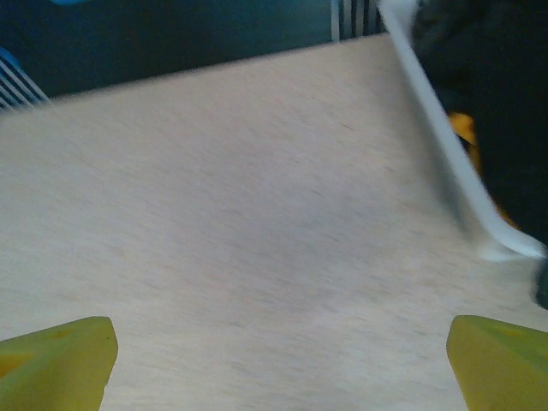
**Question:** Quick one: pixel (342, 273) nearer the lens than pixel (444, 353)? Yes or no?
**Answer:** no

**Question:** please estimate depth for pixel (440, 127)
Answer in inches.
**Answer:** around 10.6 inches

**Question:** How much farther than pixel (137, 341) is pixel (281, 43) from the camera in inches?
**Answer:** around 7.7 inches

**Question:** How far apart, point to point, are pixel (444, 353) and pixel (440, 127) in inches?
**Answer:** around 7.3 inches

